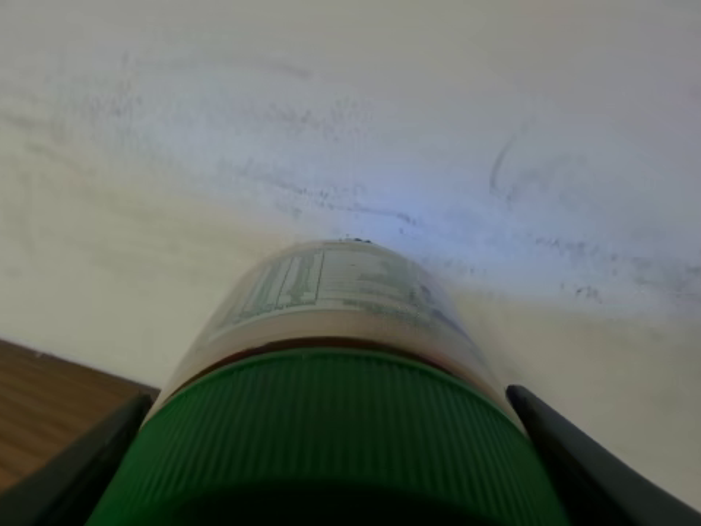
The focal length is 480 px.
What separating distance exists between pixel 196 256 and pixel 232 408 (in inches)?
5.72

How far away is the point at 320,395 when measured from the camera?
61 mm

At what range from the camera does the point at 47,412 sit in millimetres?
236

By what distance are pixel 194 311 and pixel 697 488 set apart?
237 millimetres

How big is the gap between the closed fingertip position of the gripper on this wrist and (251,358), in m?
0.034

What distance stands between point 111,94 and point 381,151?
9.6 cm

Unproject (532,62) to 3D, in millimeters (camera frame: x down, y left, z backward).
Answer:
(-54, -49, -130)

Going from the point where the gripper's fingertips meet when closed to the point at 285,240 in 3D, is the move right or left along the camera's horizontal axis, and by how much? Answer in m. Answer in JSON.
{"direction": "left", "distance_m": 0.019}

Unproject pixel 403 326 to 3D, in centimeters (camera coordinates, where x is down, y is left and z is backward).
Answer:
(1.1, -0.9, -8.2)

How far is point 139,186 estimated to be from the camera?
18.0 cm

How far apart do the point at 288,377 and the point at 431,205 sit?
0.357ft

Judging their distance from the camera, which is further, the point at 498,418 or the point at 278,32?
the point at 278,32

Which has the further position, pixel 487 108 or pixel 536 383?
pixel 536 383

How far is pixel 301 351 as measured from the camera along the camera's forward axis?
6.9cm

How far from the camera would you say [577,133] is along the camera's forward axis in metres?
0.139

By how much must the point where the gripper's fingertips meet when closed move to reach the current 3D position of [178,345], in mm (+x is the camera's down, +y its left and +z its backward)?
(7, 80, -138)

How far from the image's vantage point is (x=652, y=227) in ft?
0.495

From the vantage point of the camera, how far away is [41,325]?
248mm

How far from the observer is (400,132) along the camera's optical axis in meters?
0.148

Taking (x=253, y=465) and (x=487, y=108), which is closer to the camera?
(x=253, y=465)

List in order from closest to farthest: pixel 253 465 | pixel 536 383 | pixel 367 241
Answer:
pixel 253 465
pixel 367 241
pixel 536 383

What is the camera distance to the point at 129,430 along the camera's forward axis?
71mm

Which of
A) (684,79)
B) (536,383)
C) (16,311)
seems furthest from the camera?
(16,311)

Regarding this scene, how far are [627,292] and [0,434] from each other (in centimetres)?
28.4

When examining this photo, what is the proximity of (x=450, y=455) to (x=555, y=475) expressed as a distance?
1.9cm

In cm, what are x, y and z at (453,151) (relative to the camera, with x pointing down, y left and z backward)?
(-3.5, -3.2, -14.9)

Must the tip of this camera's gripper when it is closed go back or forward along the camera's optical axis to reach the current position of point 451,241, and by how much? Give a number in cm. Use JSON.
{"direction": "forward", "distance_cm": 7.3}
